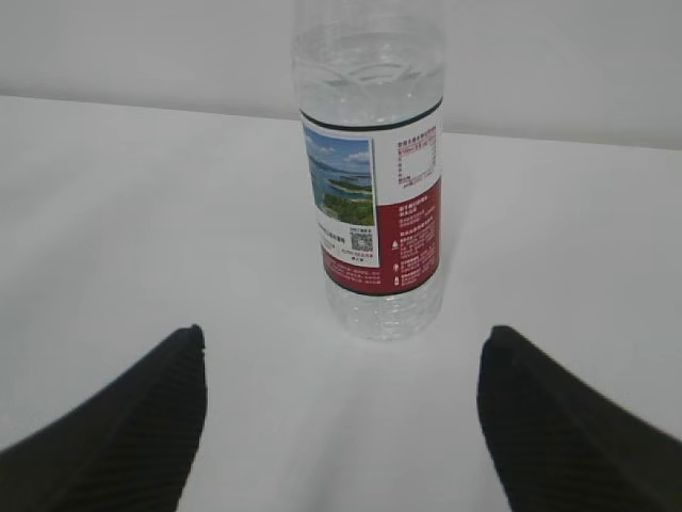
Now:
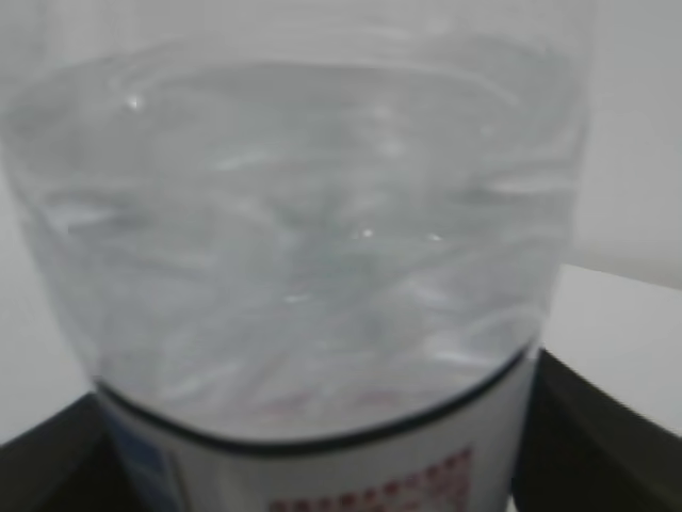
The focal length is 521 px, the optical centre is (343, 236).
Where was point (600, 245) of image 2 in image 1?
[512, 124]
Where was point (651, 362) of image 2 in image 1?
[537, 179]
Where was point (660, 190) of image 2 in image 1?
[542, 82]
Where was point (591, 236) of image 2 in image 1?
[506, 118]
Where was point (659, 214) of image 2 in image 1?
[543, 98]
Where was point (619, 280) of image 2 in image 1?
[523, 142]
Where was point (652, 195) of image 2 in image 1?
[538, 86]
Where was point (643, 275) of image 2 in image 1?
[539, 140]
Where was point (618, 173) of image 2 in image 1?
[517, 75]
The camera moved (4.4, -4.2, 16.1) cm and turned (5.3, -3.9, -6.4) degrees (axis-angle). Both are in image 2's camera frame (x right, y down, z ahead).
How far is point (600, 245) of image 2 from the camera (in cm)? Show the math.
Match in image 1: (512, 124)
Lens distortion: small
Without the rotation = (512, 124) rotated by (-5.3, 3.9, 6.4) degrees = (558, 193)
Shift in y = 193 - 245 = -52 px
Pixels from centre = 193 - 236 = -43 px
Depth = (focal length × move down - pixels from centre × move ahead) / shift = (521 × (-4.2) - (-43) × 16.1) / (-52) = (-2188.2 - (-692.3)) / (-52) = -1495.9 / (-52) = 28.8 cm
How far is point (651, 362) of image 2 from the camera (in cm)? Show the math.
Match in image 1: (537, 179)
Lens distortion: small
Without the rotation = (537, 179) rotated by (-5.3, 3.9, 6.4) degrees = (580, 251)
Shift in y = 251 - 362 = -111 px
Pixels from centre = 251 - 236 = 15 px
Depth = (focal length × move down - pixels from centre × move ahead) / shift = (521 × (-4.2) - 15 × 16.1) / (-111) = (-2188.2 - 241.5) / (-111) = -2429.7 / (-111) = 21.9 cm
